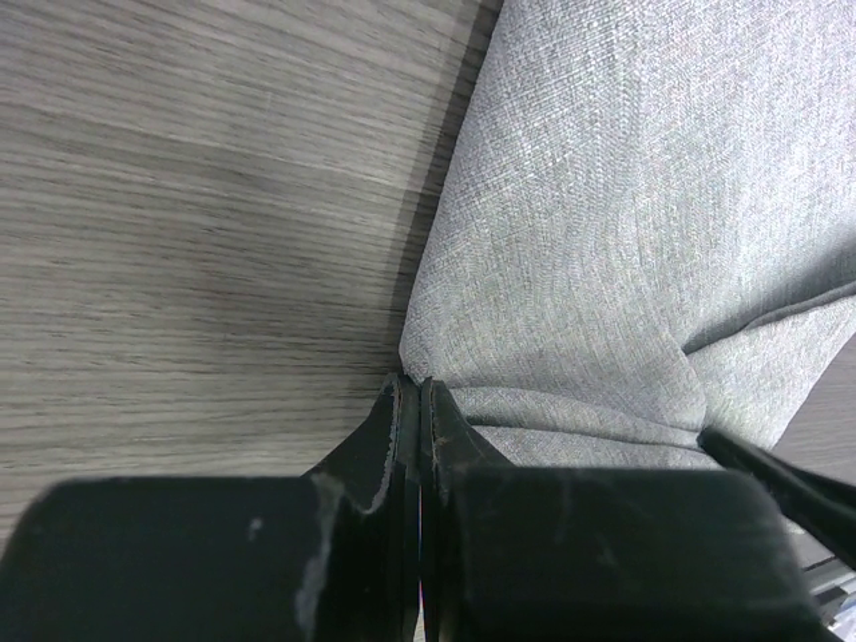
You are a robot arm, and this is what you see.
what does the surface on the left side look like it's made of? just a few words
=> wood or wood-effect laminate
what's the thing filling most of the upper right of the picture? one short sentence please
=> it's a piece of folded grey fabric.
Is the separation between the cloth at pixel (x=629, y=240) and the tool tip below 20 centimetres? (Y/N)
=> Y.
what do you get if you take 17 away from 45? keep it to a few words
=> twenty-eight (28)
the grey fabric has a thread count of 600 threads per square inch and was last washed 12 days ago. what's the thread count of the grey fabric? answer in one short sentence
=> the grey fabric has a thread count of 600 threads per square inch.
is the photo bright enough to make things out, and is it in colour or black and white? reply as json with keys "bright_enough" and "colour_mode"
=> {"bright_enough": true, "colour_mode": "colour"}
